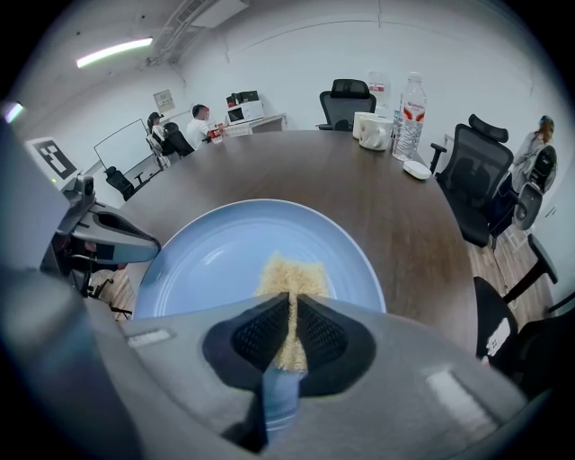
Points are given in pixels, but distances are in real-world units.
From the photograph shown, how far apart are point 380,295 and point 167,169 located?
1049mm

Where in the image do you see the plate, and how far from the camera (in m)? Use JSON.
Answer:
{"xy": [216, 256], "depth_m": 0.163}

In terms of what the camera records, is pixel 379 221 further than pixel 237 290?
Yes

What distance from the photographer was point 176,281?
0.457ft

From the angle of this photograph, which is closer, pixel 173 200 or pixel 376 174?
pixel 376 174

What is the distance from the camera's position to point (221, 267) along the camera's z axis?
0.504 feet

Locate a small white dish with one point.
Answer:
(417,169)

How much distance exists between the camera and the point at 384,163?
0.283 meters

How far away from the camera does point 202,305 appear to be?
0.123 metres

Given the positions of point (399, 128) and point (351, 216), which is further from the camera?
point (399, 128)

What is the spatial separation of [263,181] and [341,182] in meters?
0.162

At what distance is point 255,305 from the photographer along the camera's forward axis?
0.086m

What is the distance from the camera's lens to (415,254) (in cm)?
12.9

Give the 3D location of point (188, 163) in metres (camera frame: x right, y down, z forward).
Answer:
(-0.507, -0.310, 0.553)

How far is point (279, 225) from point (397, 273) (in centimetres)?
15.0

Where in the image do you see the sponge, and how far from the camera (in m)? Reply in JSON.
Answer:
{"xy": [293, 278], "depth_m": 0.121}

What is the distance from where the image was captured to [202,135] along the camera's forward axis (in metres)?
1.585

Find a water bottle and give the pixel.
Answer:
[408, 103]

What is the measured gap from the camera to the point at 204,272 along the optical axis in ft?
0.491

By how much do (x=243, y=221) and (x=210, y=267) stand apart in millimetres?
75

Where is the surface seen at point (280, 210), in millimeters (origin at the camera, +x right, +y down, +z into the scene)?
(-11, -19, 171)
